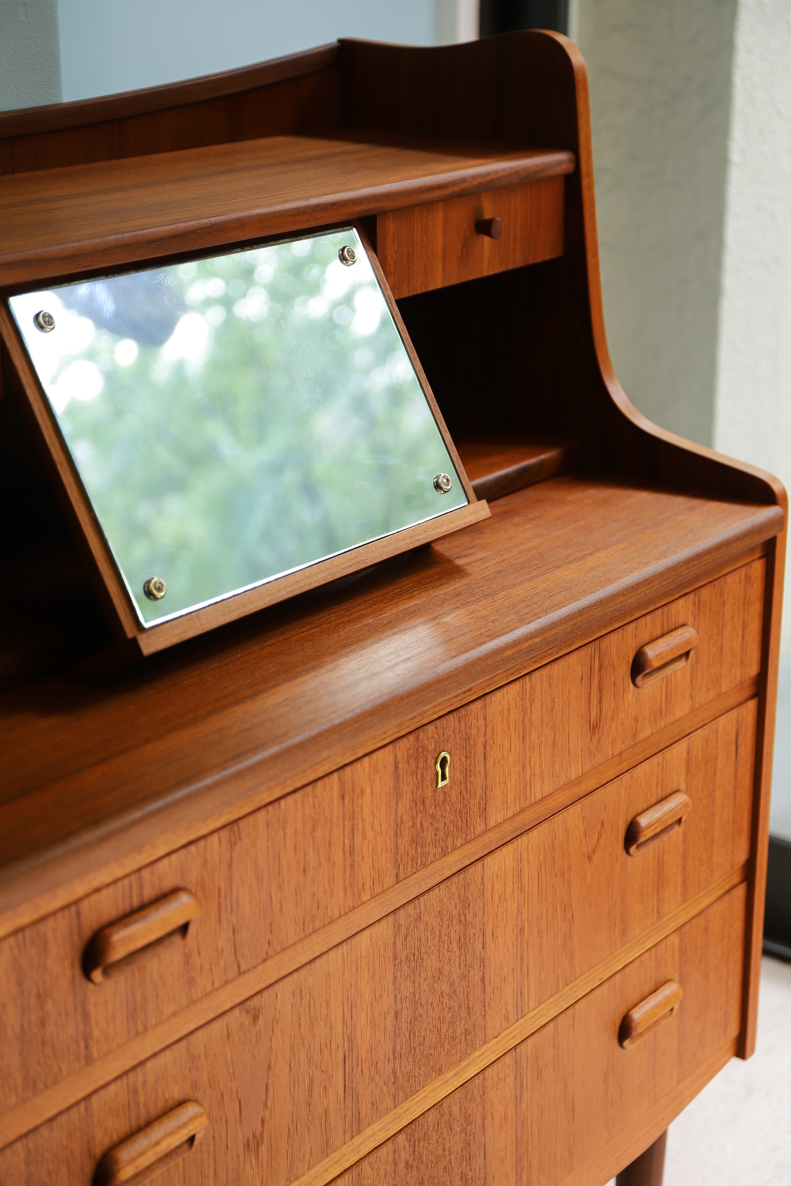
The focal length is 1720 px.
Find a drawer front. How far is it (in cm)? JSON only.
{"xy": [459, 239], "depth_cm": 154.5}
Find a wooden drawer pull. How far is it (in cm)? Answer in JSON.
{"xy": [138, 931], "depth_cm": 116.0}
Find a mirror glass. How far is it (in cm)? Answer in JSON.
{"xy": [237, 416], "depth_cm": 135.3}
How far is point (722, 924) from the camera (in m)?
1.779
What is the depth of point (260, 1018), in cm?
127.8
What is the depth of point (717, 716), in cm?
167.2
